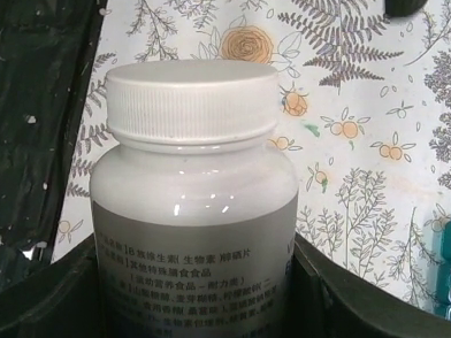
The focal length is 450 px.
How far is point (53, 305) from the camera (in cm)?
8.4
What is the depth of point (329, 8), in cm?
35.3
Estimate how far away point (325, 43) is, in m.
0.35
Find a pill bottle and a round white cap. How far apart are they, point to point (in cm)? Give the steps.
Pill bottle: pixel (195, 193), depth ≈ 9.1 cm
Round white cap: pixel (163, 101), depth ≈ 8.7 cm
Gap in the image plane ≈ 1.9 cm
Depth gap = 9.1 − 8.7 = 0.4 cm
Total distance = √(gap in the image plane² + depth gap²) = √(1.9² + 0.4²) = 1.9 cm
